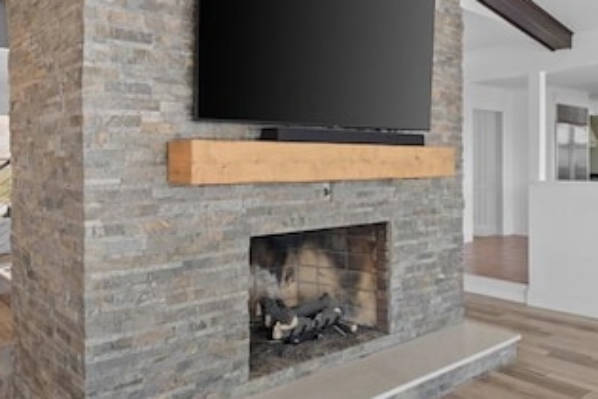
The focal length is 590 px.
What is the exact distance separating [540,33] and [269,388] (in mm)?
3597

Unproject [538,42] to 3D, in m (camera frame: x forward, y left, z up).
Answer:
(5.09, -2.06, 1.37)

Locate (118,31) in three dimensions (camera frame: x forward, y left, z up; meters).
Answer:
(2.38, 0.76, 0.70)

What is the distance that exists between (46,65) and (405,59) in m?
2.10

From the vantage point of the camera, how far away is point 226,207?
2.78m

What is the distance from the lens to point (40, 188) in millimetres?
2728

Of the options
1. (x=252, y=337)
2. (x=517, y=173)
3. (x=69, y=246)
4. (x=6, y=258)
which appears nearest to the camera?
(x=69, y=246)

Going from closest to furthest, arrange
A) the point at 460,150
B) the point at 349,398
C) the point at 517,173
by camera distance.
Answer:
the point at 349,398 → the point at 460,150 → the point at 517,173

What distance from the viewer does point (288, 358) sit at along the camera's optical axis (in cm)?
326

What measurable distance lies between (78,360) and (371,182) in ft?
6.38

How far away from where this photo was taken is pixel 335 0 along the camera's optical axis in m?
3.10

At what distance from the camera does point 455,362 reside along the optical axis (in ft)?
11.4

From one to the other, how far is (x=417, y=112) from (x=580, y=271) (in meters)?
2.39

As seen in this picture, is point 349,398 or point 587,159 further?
point 587,159

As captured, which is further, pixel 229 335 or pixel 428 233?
pixel 428 233

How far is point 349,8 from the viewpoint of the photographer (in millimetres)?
3191

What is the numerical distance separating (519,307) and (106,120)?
4235 mm

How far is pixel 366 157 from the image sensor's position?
10.9 ft

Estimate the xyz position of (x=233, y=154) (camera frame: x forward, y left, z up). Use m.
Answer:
(2.63, 0.30, 0.21)

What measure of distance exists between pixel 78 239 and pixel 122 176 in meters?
0.31

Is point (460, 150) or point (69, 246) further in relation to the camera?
point (460, 150)

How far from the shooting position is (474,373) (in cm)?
362

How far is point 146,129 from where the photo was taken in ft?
8.21
